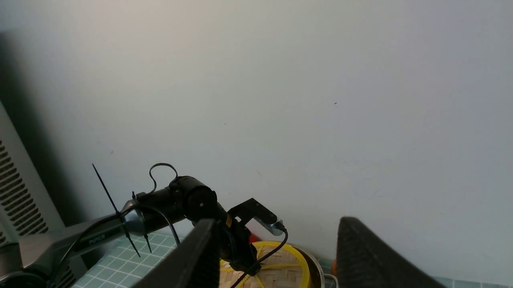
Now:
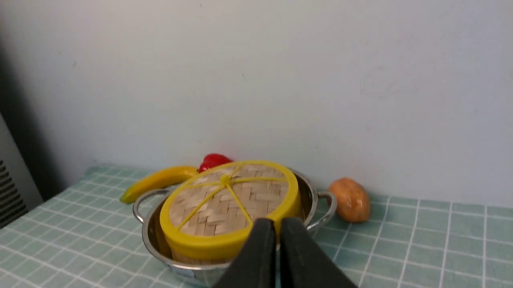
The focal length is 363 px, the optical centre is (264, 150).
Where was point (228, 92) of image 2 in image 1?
[247, 184]
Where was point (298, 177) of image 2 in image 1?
[308, 258]
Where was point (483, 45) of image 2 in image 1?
[441, 170]
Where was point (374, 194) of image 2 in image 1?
hidden
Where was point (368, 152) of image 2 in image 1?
hidden
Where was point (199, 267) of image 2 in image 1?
out of view
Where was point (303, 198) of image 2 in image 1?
[313, 278]
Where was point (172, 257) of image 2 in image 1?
out of view
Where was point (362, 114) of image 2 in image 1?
[355, 208]
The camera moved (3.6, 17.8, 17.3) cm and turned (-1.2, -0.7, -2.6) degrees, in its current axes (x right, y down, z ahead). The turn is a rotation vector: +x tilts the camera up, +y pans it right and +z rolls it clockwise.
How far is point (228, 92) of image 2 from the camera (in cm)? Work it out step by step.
Match in image 1: (247, 184)
Lens distortion: small
With the camera's turn undone = (247, 184) rotated by (1.2, 0.7, 2.6) degrees = (250, 176)
Disparity in y = 176 - 92 = 84 px
Pixels from centre = 176 - 150 = 26 px
Depth = (focal length × move down - pixels from centre × move ahead) / disparity = (363 × 17.8 - 26 × 17.3) / 84 = (6461.4 - 449.8) / 84 = 6011.6 / 84 = 71.6 cm
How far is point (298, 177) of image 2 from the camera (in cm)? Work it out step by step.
Match in image 1: (308, 258)
Lens distortion: small
With the camera's turn undone = (308, 258) rotated by (1.2, 0.7, 2.6) degrees = (307, 252)
Disparity in y = 252 - 177 = 75 px
Pixels from centre = 252 - 150 = 102 px
Depth = (focal length × move down - pixels from centre × move ahead) / disparity = (363 × 17.8 - 102 × 17.3) / 75 = (6461.4 - 1764.6) / 75 = 4696.8 / 75 = 62.6 cm
